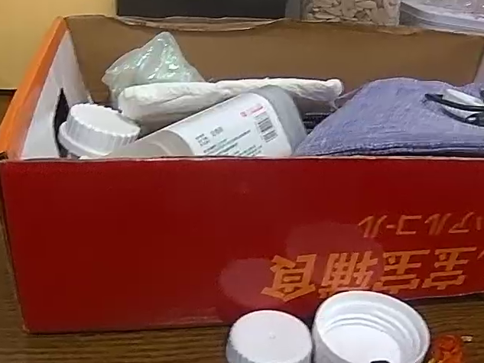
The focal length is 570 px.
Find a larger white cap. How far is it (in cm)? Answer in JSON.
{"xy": [369, 341], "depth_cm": 18.4}
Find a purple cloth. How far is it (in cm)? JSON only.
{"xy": [404, 127], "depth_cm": 24.2}
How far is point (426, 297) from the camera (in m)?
0.214
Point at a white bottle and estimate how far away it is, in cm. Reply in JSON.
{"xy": [220, 131], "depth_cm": 22.3}
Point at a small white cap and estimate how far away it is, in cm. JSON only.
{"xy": [268, 347], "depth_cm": 18.9}
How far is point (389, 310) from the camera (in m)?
0.194
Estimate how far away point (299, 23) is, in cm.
37.4
